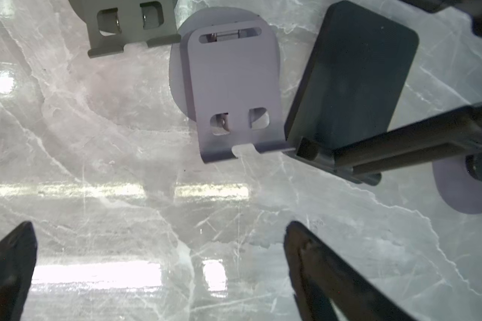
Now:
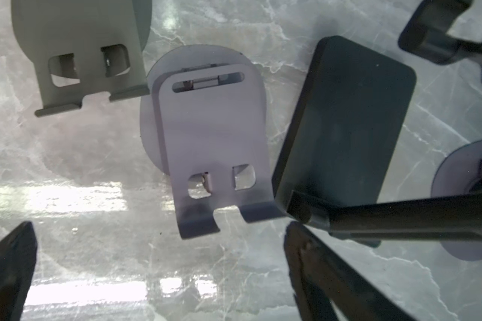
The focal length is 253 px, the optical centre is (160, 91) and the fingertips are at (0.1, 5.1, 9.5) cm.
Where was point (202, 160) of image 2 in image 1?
[223, 102]
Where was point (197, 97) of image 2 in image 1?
[220, 47]
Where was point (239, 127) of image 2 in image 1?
[256, 75]
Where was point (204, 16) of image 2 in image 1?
out of view
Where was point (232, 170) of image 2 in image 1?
[249, 113]
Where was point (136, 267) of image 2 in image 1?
[163, 199]
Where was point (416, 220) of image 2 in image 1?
[406, 140]
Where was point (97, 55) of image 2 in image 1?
[136, 10]
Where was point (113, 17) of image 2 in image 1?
out of view
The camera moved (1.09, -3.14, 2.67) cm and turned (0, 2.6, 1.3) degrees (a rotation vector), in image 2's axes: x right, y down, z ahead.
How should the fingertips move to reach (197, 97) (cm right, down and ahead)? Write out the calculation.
In image 1: (220, 47)
Lens distortion: small, but non-square pixels can throw off triangulation
Depth ≈ 14.7 cm
Right of the camera = (x − centre x) × depth / focal length = (197 − 160) × 14.7 / 253 = 2.1 cm
Down from the camera = (y − centre y) × depth / focal length = (97 − 91) × 14.7 / 253 = 0.3 cm
From the fingertips = (right, down, depth) − fingertips = (2.1, 0.3, 14.7) − (0.1, 5.1, 9.5) = (2.0, -4.8, 5.2) cm
If I closed now, would that point be between the fingertips? no
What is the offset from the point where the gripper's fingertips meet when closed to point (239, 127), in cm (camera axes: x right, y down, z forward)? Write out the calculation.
In image 1: (256, 75)
Lens distortion: small, but non-square pixels can throw off triangulation
Depth ≈ 15.1 cm
Right of the camera = (x − centre x) × depth / focal length = (239 − 160) × 15.1 / 253 = 4.7 cm
Down from the camera = (y − centre y) × depth / focal length = (127 − 91) × 15.1 / 253 = 2.1 cm
From the fingertips = (right, down, depth) − fingertips = (4.7, 2.1, 15.1) − (0.1, 5.1, 9.5) = (4.6, -3.0, 5.6) cm
If I closed now, would that point be between the fingertips? no
